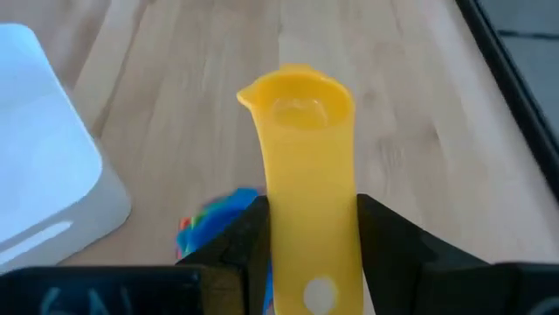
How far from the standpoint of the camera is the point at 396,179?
301mm

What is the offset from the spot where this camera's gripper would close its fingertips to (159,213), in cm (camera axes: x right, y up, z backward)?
(-12.3, -3.2, -15.2)

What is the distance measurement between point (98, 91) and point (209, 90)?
12.5 cm

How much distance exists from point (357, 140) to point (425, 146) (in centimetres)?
8.1

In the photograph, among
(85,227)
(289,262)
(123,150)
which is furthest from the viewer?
(123,150)

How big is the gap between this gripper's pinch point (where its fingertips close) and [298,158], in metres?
0.02

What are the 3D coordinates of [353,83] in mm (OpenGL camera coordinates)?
(93, 98, -362)

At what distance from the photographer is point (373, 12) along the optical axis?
440mm

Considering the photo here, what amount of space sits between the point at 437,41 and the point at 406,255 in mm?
456

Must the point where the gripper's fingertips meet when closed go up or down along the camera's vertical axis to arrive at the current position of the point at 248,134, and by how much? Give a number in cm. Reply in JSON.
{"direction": "up", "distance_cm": 4.6}

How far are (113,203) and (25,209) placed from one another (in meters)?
0.10

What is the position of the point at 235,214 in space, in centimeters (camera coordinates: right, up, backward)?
(-3.2, -3.9, -20.1)

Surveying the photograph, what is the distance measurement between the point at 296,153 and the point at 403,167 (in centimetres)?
23.3

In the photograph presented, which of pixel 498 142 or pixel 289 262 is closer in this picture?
pixel 289 262

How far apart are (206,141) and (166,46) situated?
15.6 cm

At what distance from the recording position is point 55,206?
0.831 ft

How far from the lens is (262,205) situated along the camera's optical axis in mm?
95

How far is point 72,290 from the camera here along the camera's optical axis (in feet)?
0.12

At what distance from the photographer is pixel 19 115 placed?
11.55 inches

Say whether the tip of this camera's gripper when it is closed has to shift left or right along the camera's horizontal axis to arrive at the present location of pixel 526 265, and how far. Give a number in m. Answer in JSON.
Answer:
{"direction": "right", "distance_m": 0.022}

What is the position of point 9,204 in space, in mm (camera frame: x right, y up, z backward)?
(-243, -40, -251)

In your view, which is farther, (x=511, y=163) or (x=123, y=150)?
(x=511, y=163)

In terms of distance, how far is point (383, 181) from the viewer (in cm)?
29.9

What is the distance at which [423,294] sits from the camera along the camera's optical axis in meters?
0.06

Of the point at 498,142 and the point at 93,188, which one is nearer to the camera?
the point at 93,188

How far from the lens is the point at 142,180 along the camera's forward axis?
27.5 cm

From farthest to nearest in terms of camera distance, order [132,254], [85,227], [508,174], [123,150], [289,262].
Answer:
1. [508,174]
2. [123,150]
3. [132,254]
4. [85,227]
5. [289,262]
